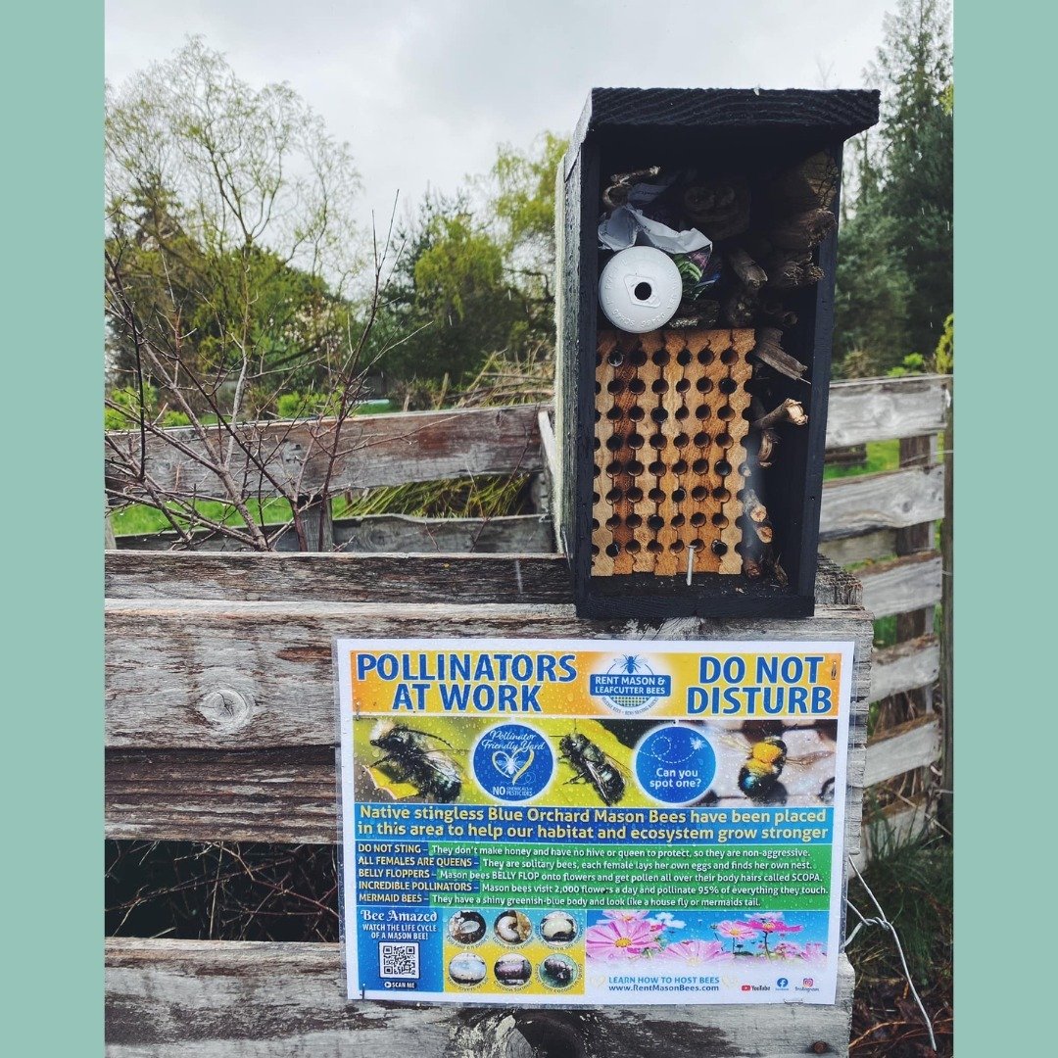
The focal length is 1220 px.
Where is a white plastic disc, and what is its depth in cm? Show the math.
Location: (640, 289)
Edge pixels: (622, 329), (658, 250)
Apparent size = sqrt((658 - 622)^2 + (329 - 250)^2) = 87 px
Physical size ≈ 4.8 cm
Depth = focal length * physical size / apparent size = 1220 * 4.8 / 87 = 67.3 cm
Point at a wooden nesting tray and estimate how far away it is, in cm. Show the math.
Location: (670, 452)
Edge pixels: (659, 574), (678, 329)
Apparent size = sqrt((678 - 659)^2 + (574 - 329)^2) = 246 px
Physical size ≈ 14.4 cm
Depth = focal length * physical size / apparent size = 1220 * 14.4 / 246 = 71.4 cm
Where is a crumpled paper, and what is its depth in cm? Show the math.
Location: (648, 233)
Edge pixels: (599, 224), (712, 245)
Apparent size = sqrt((712 - 599)^2 + (245 - 224)^2) = 115 px
Physical size ≈ 6.5 cm
Depth = focal length * physical size / apparent size = 1220 * 6.5 / 115 = 69.0 cm
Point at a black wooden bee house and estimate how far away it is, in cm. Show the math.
Location: (696, 347)
Edge pixels: (678, 613), (716, 89)
Apparent size = sqrt((716 - 678)^2 + (613 - 89)^2) = 525 px
Physical size ≈ 30.0 cm
Depth = focal length * physical size / apparent size = 1220 * 30.0 / 525 = 69.7 cm
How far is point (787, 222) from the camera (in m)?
0.666
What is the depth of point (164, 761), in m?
0.709
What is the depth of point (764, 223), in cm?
69.6
